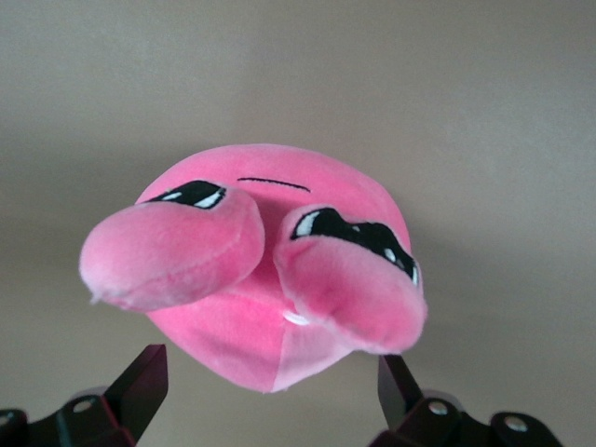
<question>Could you estimate how far pixel <136, 279> is from the camera? No need to be exact.</question>
<answer>10 cm</answer>
<question>What is the distance between the camera and pixel <173, 90>? No need to be exact.</question>
<answer>28 cm</answer>
<question>What's the depth to pixel <255, 332>? No need to be exact.</question>
<answer>16 cm</answer>
<question>Using depth, how far is pixel <173, 90> from pixel <274, 135>? No need to be exact.</question>
<answer>8 cm</answer>
<question>Camera distance of pixel <274, 135>? No need to be exact.</question>
<answer>28 cm</answer>
<question>Where along the depth axis is pixel <74, 187>, counting from the camera? No need to be exact.</question>
<answer>29 cm</answer>
